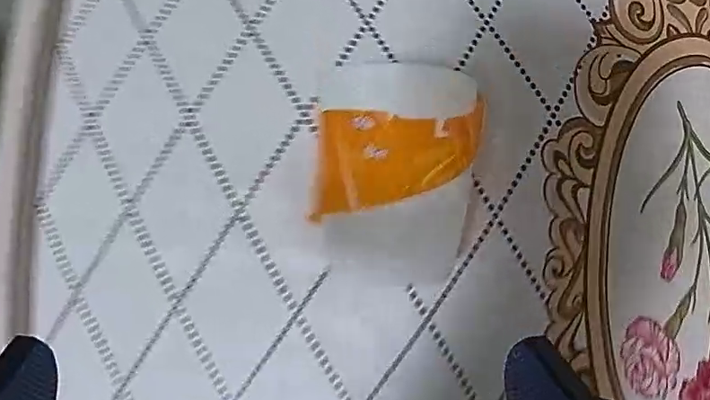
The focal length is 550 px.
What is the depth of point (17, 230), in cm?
34.3
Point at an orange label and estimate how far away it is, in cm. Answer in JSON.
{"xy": [375, 157], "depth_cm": 22.4}
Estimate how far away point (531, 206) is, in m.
0.272
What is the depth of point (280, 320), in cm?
29.4
